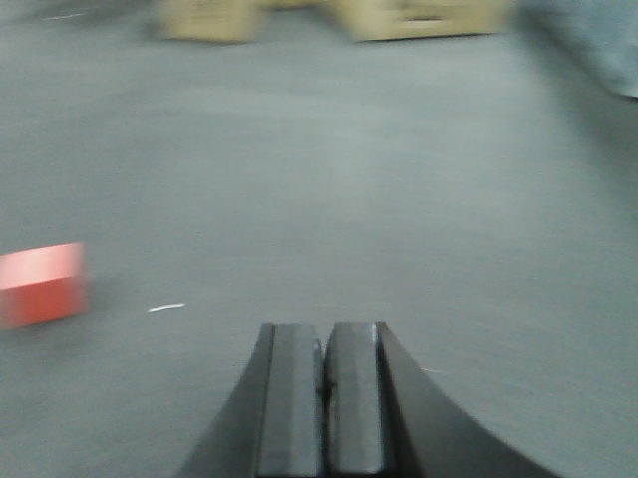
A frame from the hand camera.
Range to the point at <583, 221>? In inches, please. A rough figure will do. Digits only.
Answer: 19
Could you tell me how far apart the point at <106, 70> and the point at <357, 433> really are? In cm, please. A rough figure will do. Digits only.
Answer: 73
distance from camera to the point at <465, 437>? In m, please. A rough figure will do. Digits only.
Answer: 0.08
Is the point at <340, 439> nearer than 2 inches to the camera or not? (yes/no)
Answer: no
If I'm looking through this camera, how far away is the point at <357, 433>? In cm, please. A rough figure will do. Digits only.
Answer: 9
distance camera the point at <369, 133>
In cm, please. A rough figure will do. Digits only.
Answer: 59
